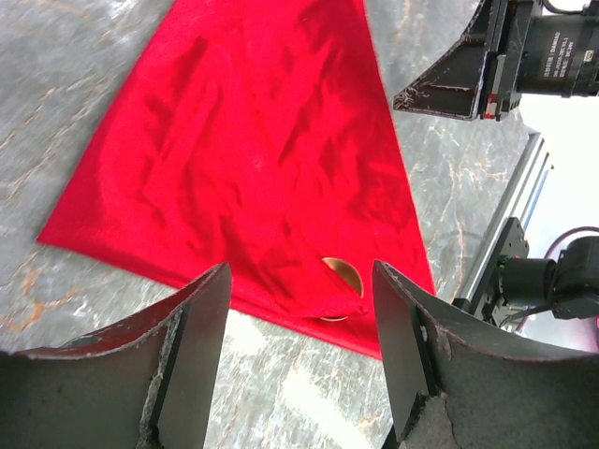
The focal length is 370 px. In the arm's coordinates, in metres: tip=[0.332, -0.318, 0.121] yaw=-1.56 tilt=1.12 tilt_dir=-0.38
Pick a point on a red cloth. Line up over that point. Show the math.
Red cloth: pixel (244, 149)
Spot straight below the gripper: (197, 269)
Offset right in the image ≈ 0.030 m
Offset up in the image ≈ 0.084 m
Image right, in the arm's axes = (cos(yaw), sin(yaw)) = (cos(-1.56), sin(-1.56)) = (0.011, -1.000)
Image up, in the arm's axes = (-sin(yaw), cos(yaw)) = (1.000, 0.011)
Move = offset right · image right + offset up · image up = 0.030 · (0.011, -1.000) + 0.084 · (1.000, 0.011) = (0.084, -0.029) m
Goal = tip + move = (0.332, -0.318) + (0.084, -0.029) = (0.416, -0.347) m
Distance to move = √(0.084² + (-0.029)²) = 0.089 m
Lined up already (within 0.02 m)? 0.089 ≥ 0.02, so no
